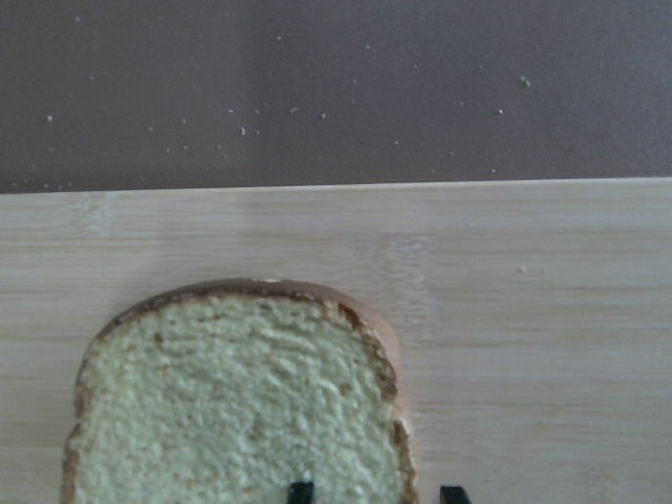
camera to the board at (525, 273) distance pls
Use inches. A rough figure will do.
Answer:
6 in.
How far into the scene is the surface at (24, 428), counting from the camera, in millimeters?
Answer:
173 mm.
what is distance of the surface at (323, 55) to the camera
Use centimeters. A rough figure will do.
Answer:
18 cm.
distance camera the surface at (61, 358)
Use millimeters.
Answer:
173 mm.
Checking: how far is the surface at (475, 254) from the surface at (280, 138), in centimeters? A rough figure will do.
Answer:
8 cm.
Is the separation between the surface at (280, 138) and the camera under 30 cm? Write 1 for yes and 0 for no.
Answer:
1
